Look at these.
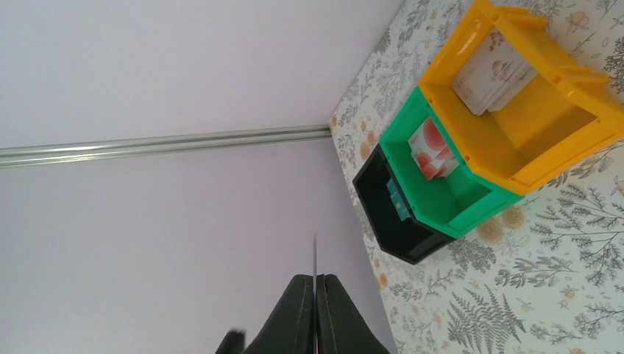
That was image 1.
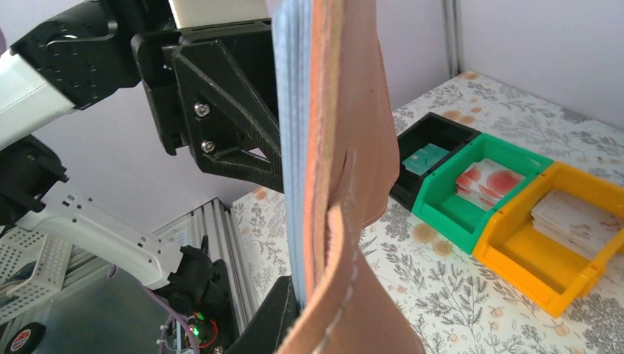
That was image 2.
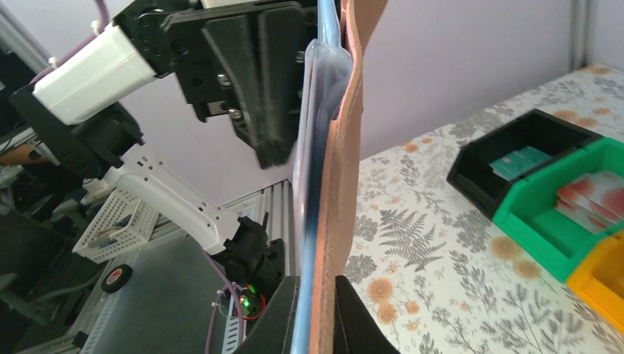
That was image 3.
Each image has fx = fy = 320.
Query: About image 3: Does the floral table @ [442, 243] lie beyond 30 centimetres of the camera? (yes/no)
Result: yes
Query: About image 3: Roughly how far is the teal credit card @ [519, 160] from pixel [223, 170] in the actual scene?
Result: approx 64.5 centimetres
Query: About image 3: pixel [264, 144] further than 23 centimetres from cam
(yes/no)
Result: no
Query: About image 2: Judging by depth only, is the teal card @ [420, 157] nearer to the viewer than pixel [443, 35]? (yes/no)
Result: yes
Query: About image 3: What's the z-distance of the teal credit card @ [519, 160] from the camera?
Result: I'd say 54.0 centimetres.
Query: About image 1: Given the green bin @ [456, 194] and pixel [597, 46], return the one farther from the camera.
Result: Farther: the green bin @ [456, 194]
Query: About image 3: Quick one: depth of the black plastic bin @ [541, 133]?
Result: 52.3 centimetres, roughly.
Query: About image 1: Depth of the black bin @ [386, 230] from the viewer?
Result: It's about 55.8 centimetres away.
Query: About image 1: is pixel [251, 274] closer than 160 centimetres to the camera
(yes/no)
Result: yes
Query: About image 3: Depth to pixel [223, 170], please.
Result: About 81.1 centimetres from the camera.
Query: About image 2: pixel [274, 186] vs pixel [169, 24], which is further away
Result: Pixel [169, 24] is further away.
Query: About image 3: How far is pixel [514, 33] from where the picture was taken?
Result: About 66.3 centimetres from the camera.
